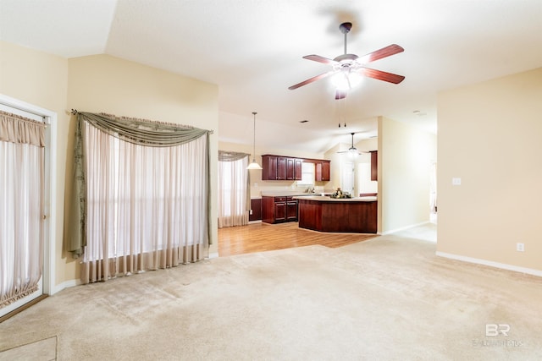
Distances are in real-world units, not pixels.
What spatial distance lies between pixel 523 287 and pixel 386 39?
3483 millimetres

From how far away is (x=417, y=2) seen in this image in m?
2.24

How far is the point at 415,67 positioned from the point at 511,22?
108 centimetres

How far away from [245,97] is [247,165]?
10.2ft

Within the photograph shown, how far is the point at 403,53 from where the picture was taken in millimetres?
3141

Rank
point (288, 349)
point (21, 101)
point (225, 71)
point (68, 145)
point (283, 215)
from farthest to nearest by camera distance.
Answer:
1. point (283, 215)
2. point (225, 71)
3. point (68, 145)
4. point (21, 101)
5. point (288, 349)

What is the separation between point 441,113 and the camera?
177 inches

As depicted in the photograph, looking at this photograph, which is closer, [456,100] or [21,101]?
[21,101]

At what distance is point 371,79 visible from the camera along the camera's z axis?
3996mm

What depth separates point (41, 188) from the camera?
9.14ft

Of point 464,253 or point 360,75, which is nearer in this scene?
point 360,75

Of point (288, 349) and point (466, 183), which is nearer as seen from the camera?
point (288, 349)

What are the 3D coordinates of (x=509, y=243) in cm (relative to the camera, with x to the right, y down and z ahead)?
(362, 95, 380)

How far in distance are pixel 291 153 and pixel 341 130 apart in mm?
1942

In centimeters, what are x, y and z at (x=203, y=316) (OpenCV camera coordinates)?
(-65, 131, 241)

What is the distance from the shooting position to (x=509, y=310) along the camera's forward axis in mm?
2535

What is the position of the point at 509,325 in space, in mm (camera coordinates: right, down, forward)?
(2168, 1317, 2277)

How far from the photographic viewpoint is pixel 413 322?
2303 millimetres

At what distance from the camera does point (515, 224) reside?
12.4 feet

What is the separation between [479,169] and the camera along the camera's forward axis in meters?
4.08

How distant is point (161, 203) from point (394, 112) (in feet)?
17.4

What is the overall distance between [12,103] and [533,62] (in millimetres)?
6146

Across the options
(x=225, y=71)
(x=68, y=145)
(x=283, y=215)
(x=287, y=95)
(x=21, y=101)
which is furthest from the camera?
(x=283, y=215)
